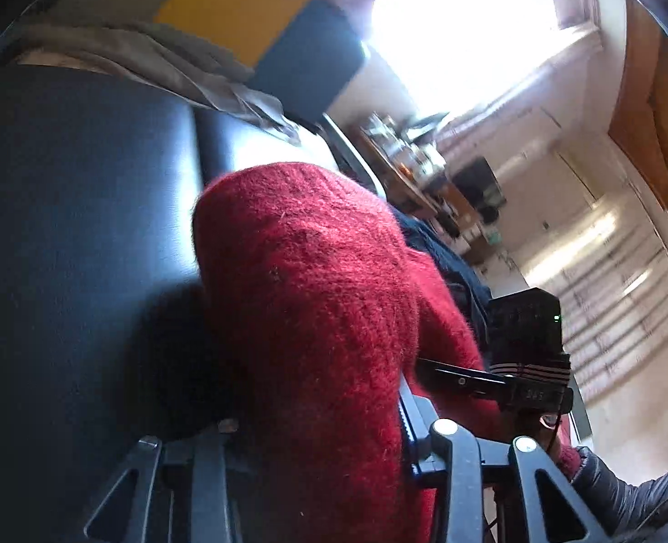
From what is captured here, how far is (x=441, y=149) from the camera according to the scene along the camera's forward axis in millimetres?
1597

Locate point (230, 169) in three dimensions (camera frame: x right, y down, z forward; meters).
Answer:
(-0.104, -0.105, 0.256)

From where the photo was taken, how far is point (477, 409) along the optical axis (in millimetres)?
143

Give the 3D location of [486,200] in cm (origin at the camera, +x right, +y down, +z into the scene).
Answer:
(152.9, -74.9, 247.5)

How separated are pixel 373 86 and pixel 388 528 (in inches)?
61.01

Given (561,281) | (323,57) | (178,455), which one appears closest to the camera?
(178,455)

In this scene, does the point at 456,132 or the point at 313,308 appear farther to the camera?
the point at 456,132

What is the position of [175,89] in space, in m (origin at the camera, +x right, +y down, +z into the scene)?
(-0.338, -0.400, 0.436)

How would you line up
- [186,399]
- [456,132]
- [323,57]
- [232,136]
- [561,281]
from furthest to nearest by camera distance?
[561,281] → [456,132] → [323,57] → [232,136] → [186,399]

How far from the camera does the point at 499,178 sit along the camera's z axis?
8.435ft

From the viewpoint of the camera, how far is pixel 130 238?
0.449ft

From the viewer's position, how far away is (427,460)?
0.218 feet

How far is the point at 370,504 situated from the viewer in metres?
0.060

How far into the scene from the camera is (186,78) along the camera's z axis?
0.449 m

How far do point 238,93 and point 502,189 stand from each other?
2913 mm

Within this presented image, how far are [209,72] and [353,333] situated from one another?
0.802 metres

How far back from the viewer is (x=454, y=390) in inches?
5.91

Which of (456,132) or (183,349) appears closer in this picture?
(183,349)

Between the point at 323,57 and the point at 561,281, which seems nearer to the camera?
the point at 323,57

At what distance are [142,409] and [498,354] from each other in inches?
10.48

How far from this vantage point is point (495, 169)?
241.1cm

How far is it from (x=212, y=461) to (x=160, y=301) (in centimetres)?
10.3

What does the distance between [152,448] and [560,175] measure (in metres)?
3.504
